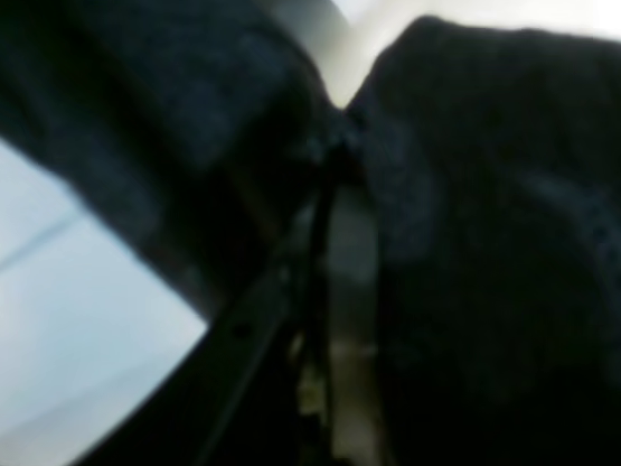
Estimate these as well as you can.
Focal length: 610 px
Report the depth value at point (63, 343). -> ~280mm
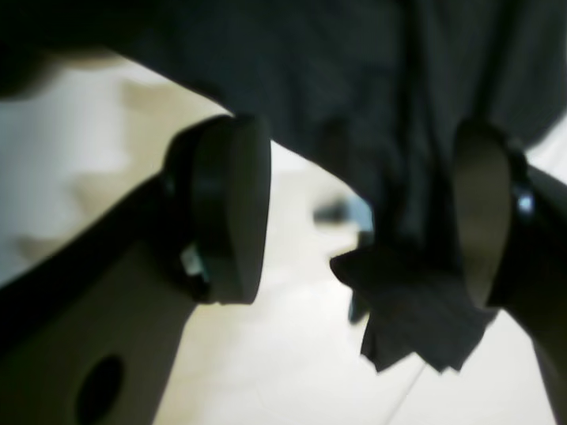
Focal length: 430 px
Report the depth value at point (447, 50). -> ~193mm
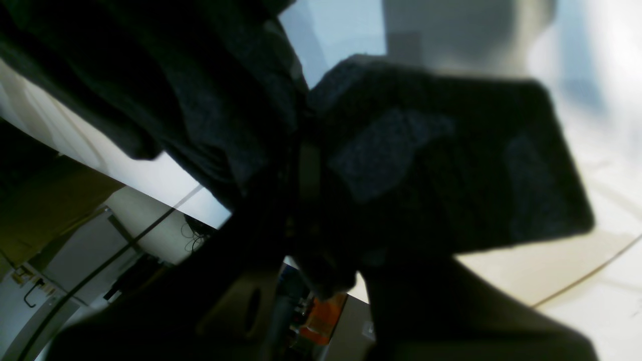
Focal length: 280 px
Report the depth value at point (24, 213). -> ~822mm
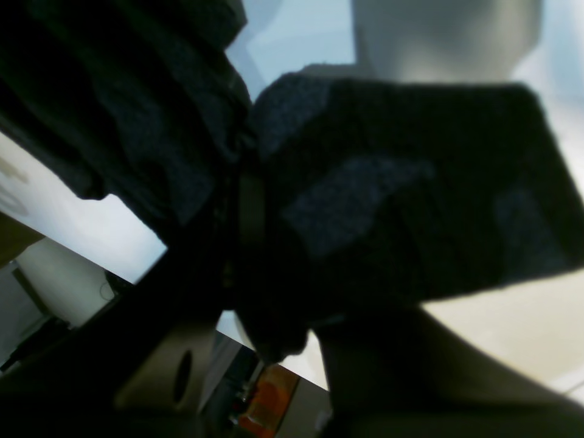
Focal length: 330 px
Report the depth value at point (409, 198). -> ~75mm
